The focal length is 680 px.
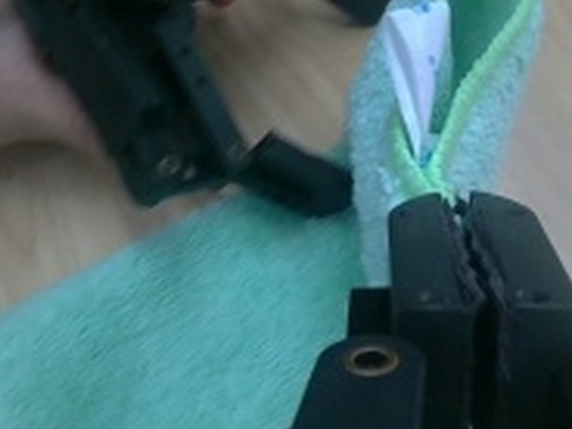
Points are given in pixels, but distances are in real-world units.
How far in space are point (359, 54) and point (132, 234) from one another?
0.11 meters

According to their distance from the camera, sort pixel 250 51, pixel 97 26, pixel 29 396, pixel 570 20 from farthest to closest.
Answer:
pixel 250 51 → pixel 570 20 → pixel 29 396 → pixel 97 26

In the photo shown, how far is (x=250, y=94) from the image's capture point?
27.8 centimetres

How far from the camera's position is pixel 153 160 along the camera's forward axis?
0.21m

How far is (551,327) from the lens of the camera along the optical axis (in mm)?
70

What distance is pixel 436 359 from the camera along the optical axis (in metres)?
0.07

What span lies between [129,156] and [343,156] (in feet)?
0.25

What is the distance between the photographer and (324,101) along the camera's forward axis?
10.52 inches

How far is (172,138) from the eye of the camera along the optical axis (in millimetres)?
209

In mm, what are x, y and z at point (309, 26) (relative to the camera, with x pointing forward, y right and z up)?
(291, 11, 80)

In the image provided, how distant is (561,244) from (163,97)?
0.433 ft

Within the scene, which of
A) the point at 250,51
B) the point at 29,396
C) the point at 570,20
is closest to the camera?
the point at 29,396

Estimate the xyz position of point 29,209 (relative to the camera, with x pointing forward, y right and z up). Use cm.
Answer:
(27.7, -9.6, 0.2)

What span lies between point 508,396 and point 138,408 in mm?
168

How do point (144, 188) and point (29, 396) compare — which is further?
point (29, 396)

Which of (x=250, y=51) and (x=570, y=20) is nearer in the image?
(x=570, y=20)

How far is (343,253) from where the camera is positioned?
0.23 m

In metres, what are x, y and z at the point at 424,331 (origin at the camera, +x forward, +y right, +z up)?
(0.074, 0.016, -0.013)

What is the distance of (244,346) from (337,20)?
0.481ft

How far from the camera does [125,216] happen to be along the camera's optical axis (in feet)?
0.86

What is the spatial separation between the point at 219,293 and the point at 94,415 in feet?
0.17

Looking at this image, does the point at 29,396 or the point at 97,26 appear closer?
the point at 97,26

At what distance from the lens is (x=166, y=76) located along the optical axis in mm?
210
